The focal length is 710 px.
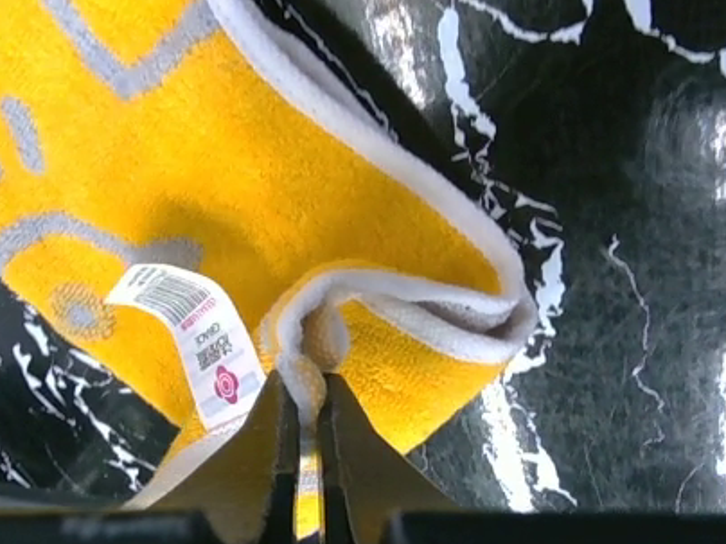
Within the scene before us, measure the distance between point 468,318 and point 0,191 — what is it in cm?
12.7

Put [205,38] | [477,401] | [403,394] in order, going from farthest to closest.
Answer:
[477,401], [403,394], [205,38]

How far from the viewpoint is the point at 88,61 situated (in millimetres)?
152

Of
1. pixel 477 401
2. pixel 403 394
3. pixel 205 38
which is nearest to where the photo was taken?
pixel 205 38

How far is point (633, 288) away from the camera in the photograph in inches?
5.96

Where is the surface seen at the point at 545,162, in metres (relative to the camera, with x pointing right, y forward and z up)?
(0.036, 0.142, 0.021)

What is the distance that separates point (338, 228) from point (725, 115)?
7.5 cm

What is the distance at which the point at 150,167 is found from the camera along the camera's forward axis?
16.2 centimetres

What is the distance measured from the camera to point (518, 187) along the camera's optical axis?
147mm

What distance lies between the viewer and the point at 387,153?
14.3 centimetres

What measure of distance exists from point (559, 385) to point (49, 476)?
0.231 meters

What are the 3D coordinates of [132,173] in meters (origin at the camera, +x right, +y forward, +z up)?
(-0.055, 0.165, 0.023)

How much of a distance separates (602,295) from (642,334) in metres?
0.013

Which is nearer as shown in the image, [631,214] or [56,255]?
[631,214]

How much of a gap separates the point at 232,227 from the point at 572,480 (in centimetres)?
11.2

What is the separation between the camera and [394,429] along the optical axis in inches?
6.64

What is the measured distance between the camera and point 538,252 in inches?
6.04

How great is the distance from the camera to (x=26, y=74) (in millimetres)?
160

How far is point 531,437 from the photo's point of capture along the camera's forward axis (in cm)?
18.6

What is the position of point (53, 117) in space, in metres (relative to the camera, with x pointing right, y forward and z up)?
(-0.074, 0.164, 0.037)

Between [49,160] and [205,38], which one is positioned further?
[49,160]

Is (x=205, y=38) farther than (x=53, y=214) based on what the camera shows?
No

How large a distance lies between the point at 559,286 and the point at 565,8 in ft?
0.193
